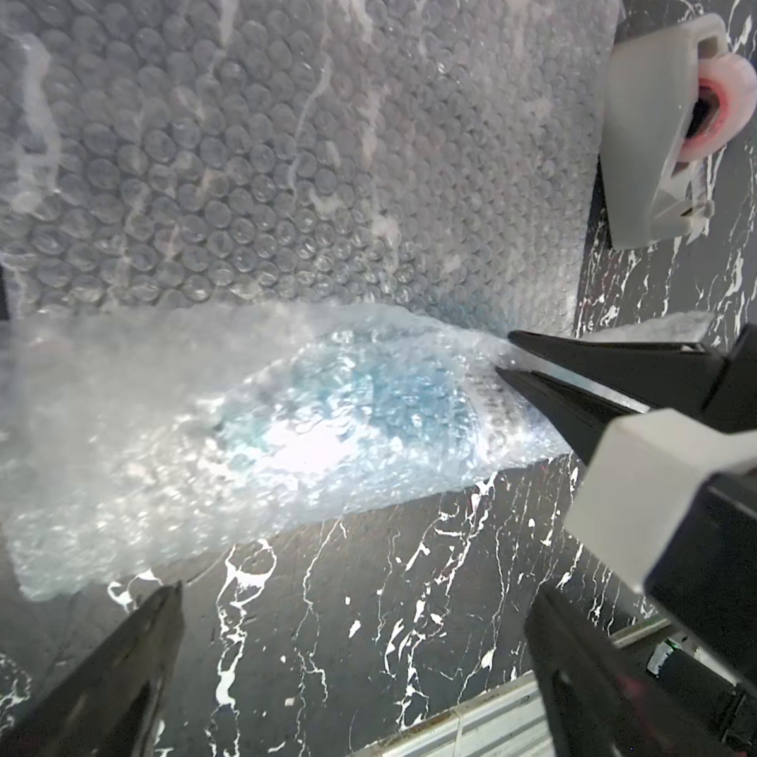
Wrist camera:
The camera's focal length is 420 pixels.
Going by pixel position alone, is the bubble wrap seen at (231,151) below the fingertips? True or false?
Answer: False
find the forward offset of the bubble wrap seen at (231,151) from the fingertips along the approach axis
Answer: 4.9 in
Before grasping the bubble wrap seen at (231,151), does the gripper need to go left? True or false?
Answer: True
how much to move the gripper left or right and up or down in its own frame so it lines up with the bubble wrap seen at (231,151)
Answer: Left 2.0 in, up 3.3 in
